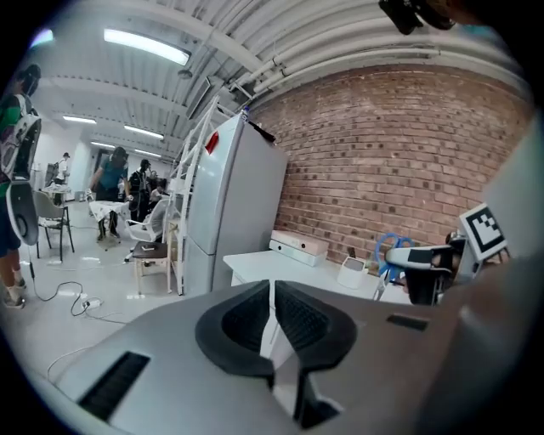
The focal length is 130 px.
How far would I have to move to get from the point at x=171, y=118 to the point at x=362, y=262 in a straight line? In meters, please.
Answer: about 4.417 m
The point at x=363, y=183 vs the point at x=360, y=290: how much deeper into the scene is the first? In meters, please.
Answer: about 0.277 m
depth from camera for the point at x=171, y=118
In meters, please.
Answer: about 2.275 m
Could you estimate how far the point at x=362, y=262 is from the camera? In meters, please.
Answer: about 0.529 m
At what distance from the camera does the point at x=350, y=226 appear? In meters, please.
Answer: about 0.750 m
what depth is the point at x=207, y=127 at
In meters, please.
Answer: about 0.968 m
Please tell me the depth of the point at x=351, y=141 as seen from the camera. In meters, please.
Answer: about 0.769 m
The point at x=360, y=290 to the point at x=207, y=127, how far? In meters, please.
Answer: about 1.587 m
